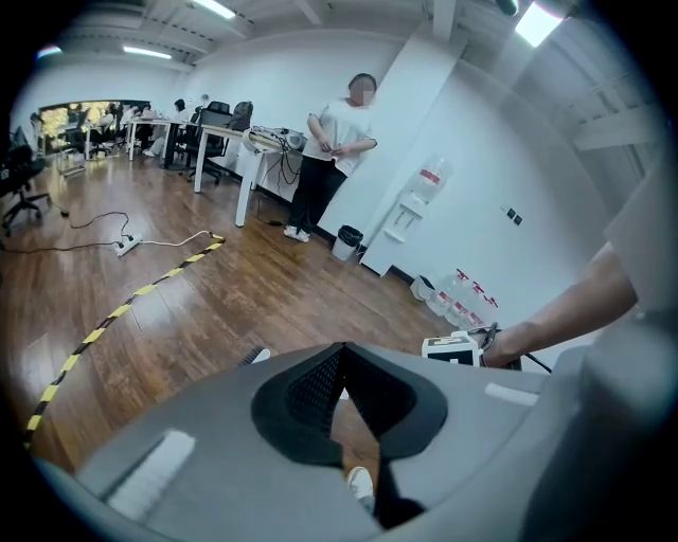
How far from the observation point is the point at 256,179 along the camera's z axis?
6.763 feet

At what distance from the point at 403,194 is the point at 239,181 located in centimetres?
247.1

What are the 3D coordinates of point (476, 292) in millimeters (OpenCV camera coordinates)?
(1534, 287, 1471)

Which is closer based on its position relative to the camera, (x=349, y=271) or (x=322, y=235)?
(x=349, y=271)

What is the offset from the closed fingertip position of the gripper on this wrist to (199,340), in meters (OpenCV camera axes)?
(-0.592, 0.253, 0.399)

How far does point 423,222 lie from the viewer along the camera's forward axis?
5.094 ft

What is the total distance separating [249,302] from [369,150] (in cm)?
161.0

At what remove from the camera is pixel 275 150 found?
1062 millimetres

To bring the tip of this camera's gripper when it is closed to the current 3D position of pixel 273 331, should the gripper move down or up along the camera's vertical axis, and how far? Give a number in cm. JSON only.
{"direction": "down", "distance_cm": 26.3}

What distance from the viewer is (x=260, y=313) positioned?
2.490 feet

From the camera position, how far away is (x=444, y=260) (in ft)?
5.29

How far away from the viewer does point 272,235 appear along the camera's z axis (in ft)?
4.56

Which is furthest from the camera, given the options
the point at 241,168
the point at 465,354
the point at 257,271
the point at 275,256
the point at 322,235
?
the point at 241,168

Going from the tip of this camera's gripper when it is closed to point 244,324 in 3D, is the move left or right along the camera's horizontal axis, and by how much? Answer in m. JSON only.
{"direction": "left", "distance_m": 0.460}

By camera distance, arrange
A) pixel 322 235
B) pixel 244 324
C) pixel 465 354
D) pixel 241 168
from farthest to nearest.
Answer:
pixel 241 168 → pixel 322 235 → pixel 244 324 → pixel 465 354

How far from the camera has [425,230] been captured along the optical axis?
1574 mm

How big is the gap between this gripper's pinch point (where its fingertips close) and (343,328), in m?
0.89

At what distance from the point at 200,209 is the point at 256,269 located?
968 millimetres

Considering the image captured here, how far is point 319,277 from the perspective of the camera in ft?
4.01

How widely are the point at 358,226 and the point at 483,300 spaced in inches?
66.10

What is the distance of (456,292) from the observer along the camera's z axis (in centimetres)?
152.8

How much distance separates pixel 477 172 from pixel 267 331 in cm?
222.3

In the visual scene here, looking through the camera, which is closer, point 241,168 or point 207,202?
point 207,202

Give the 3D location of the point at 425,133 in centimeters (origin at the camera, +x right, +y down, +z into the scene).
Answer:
(84.8, -132.4, 120.0)

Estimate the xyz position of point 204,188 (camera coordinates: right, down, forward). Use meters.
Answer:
(-1.651, -0.963, 1.508)

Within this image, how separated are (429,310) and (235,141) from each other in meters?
3.77
